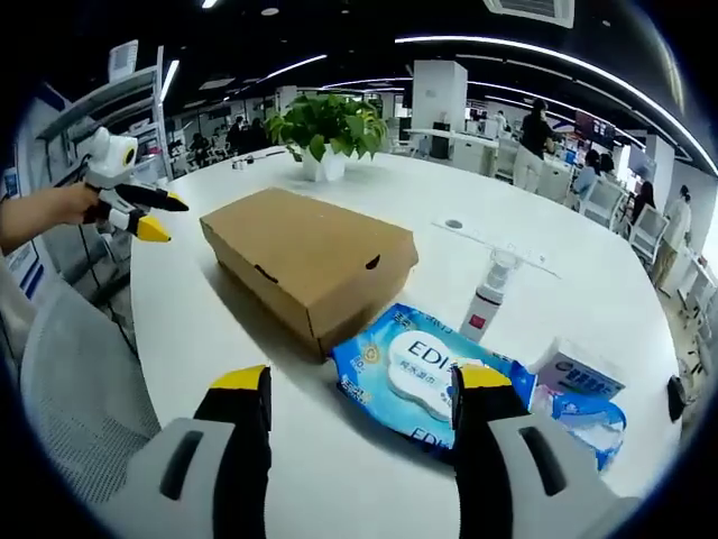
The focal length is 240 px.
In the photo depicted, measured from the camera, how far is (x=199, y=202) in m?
0.668

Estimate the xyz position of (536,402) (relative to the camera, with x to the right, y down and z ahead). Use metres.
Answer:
(0.149, 0.116, 0.132)

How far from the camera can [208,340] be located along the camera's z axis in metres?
0.243

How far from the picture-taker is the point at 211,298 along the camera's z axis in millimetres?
304

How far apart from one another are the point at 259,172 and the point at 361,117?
54.8 cm

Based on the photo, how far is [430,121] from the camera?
4.481 meters

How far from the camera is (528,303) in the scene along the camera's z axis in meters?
0.285

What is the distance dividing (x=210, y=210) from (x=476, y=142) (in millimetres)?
2998

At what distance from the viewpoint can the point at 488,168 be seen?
2.635 meters

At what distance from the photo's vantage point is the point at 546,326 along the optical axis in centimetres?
24.8

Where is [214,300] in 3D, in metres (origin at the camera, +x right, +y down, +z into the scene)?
(-0.215, 0.051, 0.300)

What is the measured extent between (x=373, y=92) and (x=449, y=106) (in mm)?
2320

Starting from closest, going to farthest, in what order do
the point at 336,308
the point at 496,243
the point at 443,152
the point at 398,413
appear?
the point at 398,413 → the point at 336,308 → the point at 496,243 → the point at 443,152

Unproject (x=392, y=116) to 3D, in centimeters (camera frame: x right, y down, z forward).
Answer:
(83.5, -392.5, 528.7)

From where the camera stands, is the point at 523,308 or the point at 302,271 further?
the point at 523,308

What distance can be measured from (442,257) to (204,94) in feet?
23.040

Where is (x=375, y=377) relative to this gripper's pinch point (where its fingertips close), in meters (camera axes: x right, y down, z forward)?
(0.001, 0.036, 0.050)

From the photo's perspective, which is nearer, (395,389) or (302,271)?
(395,389)

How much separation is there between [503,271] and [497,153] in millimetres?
3074

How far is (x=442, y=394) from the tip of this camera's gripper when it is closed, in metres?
0.076

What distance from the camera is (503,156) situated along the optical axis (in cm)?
232.1

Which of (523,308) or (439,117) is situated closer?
(523,308)

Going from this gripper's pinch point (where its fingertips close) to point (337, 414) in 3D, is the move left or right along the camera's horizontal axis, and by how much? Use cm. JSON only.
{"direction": "left", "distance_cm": 3.2}

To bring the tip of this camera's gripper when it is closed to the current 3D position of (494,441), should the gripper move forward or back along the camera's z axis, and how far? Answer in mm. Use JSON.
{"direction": "back", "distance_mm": 79}

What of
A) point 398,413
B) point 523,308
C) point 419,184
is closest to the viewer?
point 398,413

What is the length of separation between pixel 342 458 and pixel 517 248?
18.35 inches

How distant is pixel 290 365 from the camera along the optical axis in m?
0.226
